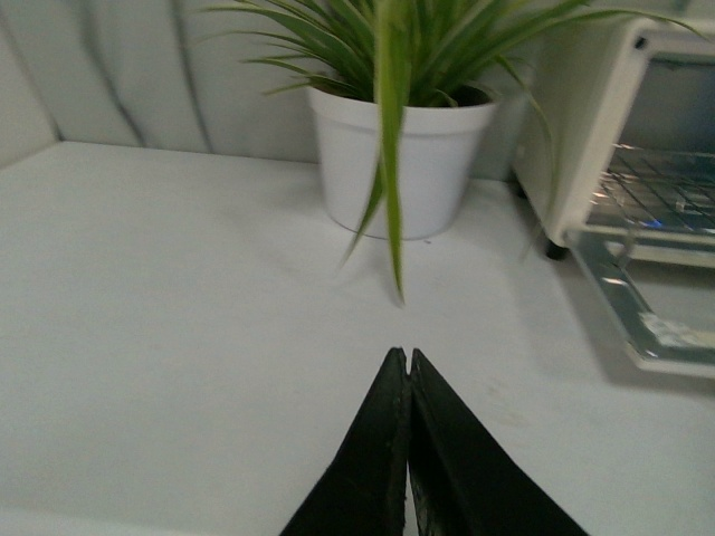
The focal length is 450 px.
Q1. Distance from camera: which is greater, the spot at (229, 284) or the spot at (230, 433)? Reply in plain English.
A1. Between the spot at (229, 284) and the spot at (230, 433), the one lying at greater depth is the spot at (229, 284).

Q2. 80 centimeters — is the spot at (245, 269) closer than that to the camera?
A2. Yes

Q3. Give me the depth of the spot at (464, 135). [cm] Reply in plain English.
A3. The picture puts the spot at (464, 135) at a depth of 37.8 centimeters.

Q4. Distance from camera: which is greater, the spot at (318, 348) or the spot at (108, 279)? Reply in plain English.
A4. Of the spot at (318, 348) and the spot at (108, 279), the more distant from the viewpoint is the spot at (108, 279).

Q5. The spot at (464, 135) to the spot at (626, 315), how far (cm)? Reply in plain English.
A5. The actual distance between the spot at (464, 135) and the spot at (626, 315) is close to 19.0 centimeters.

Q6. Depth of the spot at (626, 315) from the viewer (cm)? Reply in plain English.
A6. The depth at the spot at (626, 315) is 28.7 centimeters.

